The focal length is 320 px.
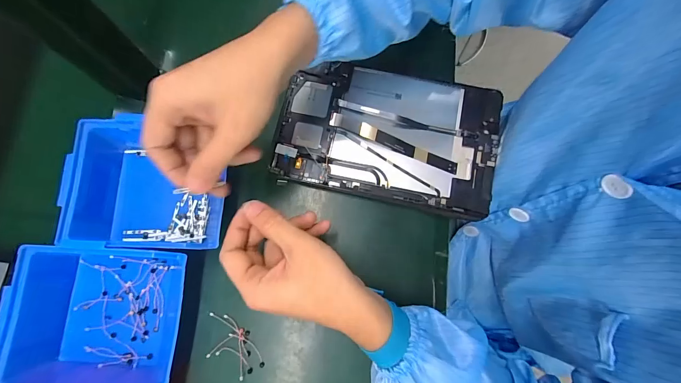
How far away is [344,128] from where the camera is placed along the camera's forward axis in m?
0.361

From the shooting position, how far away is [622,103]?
24.2 cm

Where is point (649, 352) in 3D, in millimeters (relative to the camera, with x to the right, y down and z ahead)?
(212, 110, 220)

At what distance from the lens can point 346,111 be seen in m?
0.367

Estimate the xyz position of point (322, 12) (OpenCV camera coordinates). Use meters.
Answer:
(-0.014, -0.138, 0.247)

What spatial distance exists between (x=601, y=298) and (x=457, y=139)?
7.57 inches

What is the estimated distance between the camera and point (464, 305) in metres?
0.463

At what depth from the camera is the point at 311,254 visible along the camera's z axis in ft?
0.807

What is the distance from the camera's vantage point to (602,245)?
24.6 centimetres

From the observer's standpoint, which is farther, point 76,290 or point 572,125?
point 76,290

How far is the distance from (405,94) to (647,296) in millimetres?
273

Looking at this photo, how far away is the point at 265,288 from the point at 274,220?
5.2 cm

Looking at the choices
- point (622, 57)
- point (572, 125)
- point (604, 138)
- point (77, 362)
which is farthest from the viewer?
point (77, 362)

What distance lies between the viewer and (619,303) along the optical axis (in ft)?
0.799

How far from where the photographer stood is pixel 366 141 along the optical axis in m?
0.355

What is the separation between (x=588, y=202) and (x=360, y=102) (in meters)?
0.234

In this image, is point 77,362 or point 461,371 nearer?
point 461,371

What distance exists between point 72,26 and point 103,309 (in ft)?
0.866

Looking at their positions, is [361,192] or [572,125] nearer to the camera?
[572,125]

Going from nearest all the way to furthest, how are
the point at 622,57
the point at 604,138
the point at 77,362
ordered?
1. the point at 622,57
2. the point at 604,138
3. the point at 77,362

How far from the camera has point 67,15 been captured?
255mm

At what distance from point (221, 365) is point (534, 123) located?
1.239 feet

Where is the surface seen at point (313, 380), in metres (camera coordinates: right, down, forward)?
(-0.027, 0.189, 0.322)
